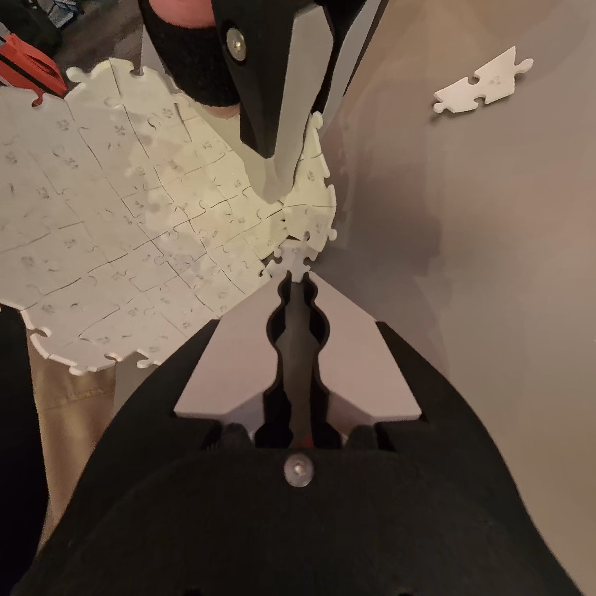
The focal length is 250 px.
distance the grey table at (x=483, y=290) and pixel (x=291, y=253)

10.2 centimetres

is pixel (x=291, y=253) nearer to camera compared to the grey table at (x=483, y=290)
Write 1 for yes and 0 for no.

0

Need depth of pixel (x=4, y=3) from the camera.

176.4 centimetres

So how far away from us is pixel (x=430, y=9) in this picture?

15.7 centimetres

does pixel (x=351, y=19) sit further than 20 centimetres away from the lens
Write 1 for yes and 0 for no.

0

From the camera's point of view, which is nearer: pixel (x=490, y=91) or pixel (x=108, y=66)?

pixel (x=108, y=66)

